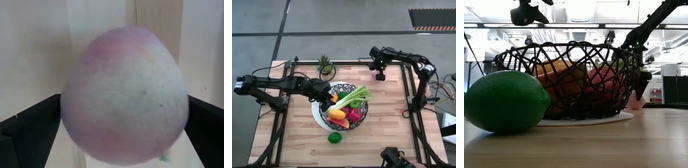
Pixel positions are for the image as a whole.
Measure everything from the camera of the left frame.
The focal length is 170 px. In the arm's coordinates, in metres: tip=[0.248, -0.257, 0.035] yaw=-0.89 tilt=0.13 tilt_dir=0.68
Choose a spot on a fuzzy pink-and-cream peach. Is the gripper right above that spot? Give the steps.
Fuzzy pink-and-cream peach: pixel (124, 96)
Spot straight below the gripper: (124, 104)
Gap right in the picture: about -0.003 m
Gap up in the picture: about 0.017 m
Picture right, in the arm's axes = (cos(yaw), sin(yaw)) = (cos(-0.89), sin(-0.89)) = (0.629, -0.777)
Picture up, in the arm's axes = (-sin(yaw), cos(yaw)) = (0.777, 0.629)
Move = gap right * picture right + gap up * picture up = -0.003 * (0.629, -0.777) + 0.017 * (0.777, 0.629) = (0.011, 0.013) m
Target = tip + move = (0.248, -0.257) + (0.011, 0.013) = (0.259, -0.244) m
Distance to move = sqrt(0.011^2 + 0.013^2) = 0.017 m
Lined up (within 0.02 m)? 0.017 < 0.02, so yes
